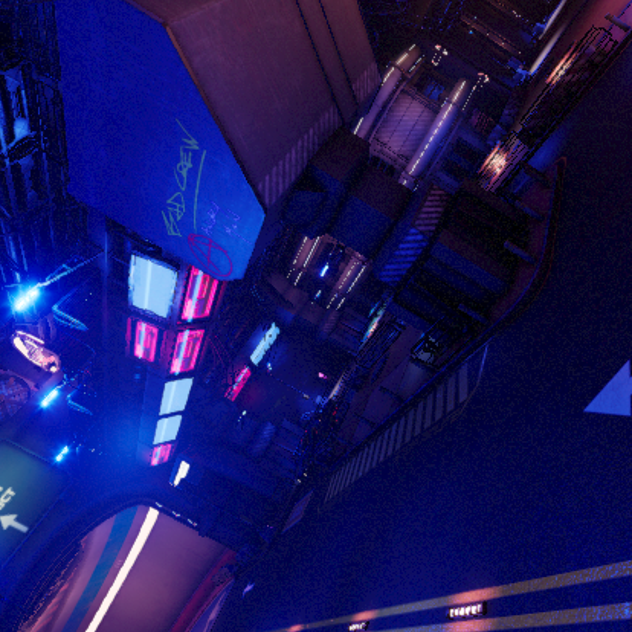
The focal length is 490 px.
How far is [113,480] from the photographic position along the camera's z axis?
3608 cm

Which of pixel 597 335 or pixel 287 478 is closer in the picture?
pixel 597 335

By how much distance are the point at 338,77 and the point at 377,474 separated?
1438 cm

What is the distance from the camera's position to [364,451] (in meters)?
22.1

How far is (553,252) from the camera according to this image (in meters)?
13.2

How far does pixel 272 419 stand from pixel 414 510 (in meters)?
30.3

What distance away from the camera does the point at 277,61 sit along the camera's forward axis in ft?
46.4

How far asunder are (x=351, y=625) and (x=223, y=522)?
25056mm

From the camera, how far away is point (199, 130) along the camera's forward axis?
1255 centimetres

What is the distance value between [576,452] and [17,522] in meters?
34.8

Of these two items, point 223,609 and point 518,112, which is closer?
point 518,112

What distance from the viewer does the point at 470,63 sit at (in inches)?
1437

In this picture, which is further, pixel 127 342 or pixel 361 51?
pixel 127 342

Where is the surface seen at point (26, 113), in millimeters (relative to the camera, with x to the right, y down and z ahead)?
(-13784, -9916, 25438)

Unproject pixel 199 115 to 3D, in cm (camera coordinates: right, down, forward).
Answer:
(-276, -494, 1221)

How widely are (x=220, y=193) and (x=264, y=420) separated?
102 ft

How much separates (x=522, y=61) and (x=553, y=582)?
144 ft

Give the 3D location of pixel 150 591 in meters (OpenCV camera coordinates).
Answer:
(-15.57, 26.64, 51.63)

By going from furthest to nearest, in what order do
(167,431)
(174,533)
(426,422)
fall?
(174,533), (167,431), (426,422)

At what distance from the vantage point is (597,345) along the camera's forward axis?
8.76 m

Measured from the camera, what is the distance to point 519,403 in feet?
34.6

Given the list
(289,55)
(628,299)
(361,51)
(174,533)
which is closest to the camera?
(628,299)

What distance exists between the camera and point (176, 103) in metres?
12.2
